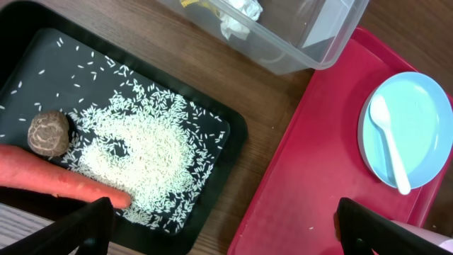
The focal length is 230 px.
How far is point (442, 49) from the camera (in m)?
0.399
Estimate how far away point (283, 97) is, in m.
0.329
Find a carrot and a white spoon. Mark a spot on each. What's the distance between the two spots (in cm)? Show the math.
Carrot: pixel (29, 173), depth: about 22.5 cm
White spoon: pixel (379, 112), depth: about 35.7 cm
Difference in the image plane: about 44.2 cm
Depth difference = 35.7 - 22.5 = 13.2 cm
Straight-line distance = sqrt(difference in the image plane^2 + depth difference^2) = sqrt(44.2^2 + 13.2^2) = 46.1 cm
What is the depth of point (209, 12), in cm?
24.3
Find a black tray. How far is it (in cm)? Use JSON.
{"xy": [25, 17], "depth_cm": 23.1}
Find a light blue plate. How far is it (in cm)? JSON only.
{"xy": [413, 93], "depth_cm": 37.9}
